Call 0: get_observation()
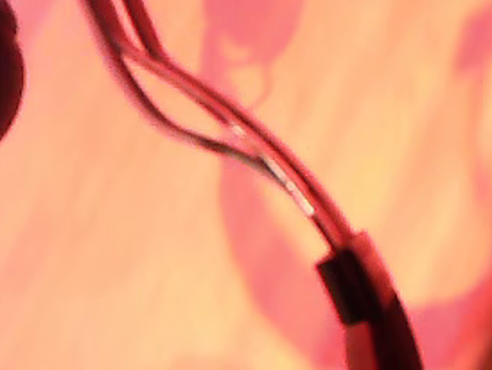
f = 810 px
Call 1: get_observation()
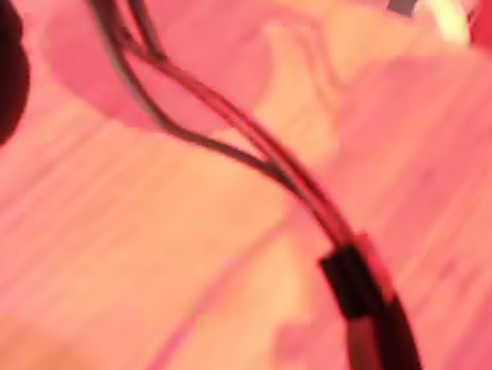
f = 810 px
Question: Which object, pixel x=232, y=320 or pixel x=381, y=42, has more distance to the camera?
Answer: pixel x=381, y=42

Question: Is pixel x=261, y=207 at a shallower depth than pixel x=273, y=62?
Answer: yes

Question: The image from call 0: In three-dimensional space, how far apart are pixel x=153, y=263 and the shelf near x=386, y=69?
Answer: roughly 4.9 inches

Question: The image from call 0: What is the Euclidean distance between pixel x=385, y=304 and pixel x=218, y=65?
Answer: roughly 10.9 inches

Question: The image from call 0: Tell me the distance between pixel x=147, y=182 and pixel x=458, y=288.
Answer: roughly 6.0 inches

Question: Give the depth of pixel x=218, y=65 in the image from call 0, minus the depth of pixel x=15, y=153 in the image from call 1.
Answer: 4.5 inches

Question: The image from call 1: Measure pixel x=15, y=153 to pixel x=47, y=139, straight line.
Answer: roughly 0.4 inches

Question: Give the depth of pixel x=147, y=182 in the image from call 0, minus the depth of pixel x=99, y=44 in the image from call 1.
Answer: 3.1 inches

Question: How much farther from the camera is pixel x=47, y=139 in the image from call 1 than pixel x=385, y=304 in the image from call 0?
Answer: 6.1 inches

